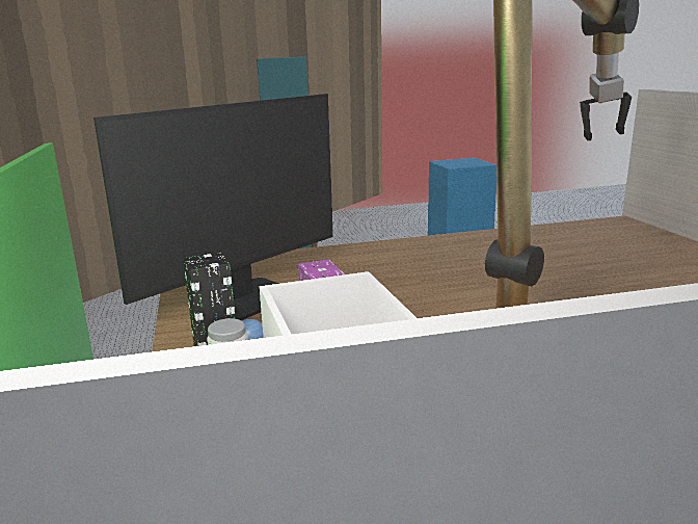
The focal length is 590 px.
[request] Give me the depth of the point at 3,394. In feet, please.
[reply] 0.8
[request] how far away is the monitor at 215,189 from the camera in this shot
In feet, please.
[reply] 4.1
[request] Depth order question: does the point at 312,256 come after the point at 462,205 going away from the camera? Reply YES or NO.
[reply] NO
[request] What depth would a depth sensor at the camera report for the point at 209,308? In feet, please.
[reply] 3.3
